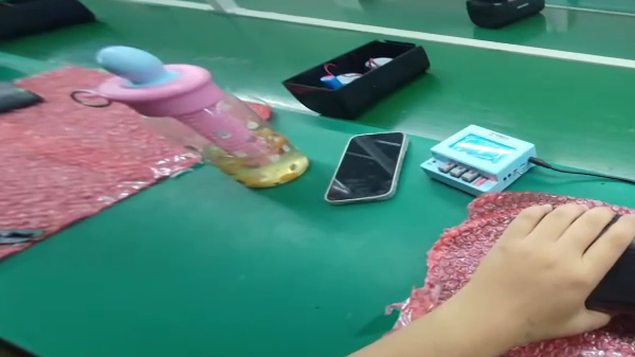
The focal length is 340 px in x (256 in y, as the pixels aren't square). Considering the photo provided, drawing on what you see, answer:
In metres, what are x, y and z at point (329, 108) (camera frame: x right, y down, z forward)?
(0.009, -0.145, 0.651)

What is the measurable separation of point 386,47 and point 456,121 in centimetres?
25.3

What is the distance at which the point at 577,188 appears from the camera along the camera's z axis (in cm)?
32.9

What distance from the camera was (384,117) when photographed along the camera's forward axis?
62.0cm

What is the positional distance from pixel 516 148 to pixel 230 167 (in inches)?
12.60

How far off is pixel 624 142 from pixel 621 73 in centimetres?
22.4

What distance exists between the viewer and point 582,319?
172 millimetres

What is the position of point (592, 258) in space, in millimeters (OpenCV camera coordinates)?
(132, 65, 159)

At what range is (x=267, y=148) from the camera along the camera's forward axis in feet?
1.685

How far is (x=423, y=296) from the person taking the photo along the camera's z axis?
313mm

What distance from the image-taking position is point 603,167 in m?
0.342

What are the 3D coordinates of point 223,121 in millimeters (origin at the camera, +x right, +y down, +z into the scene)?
(-81, -76, 486)

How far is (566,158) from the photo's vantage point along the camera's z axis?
1.279 ft

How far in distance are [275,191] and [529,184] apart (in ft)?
1.012

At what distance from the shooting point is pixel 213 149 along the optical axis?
54.4cm

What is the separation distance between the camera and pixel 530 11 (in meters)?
0.809
